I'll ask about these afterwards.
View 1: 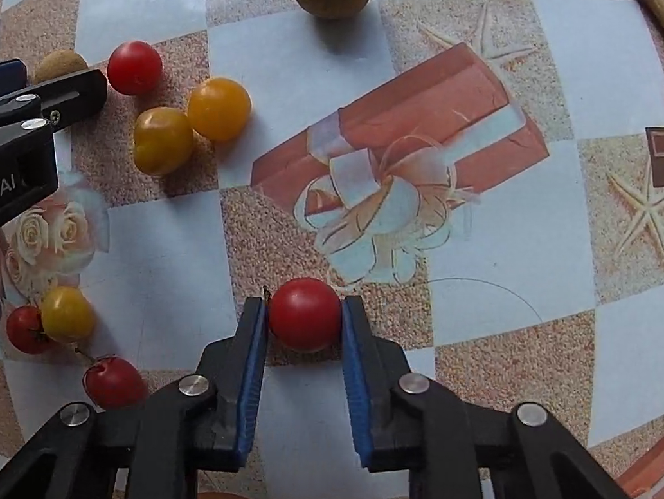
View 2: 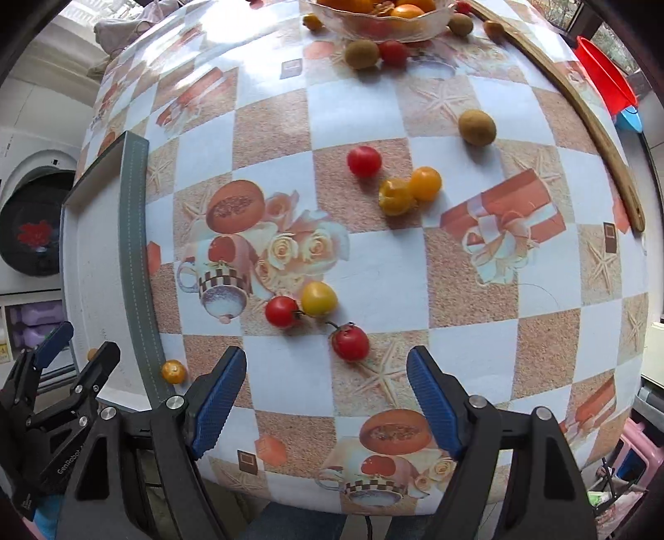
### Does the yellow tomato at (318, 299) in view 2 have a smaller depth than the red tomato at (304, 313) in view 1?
No

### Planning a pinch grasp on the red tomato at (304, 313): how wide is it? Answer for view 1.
Approx. 2.1 centimeters

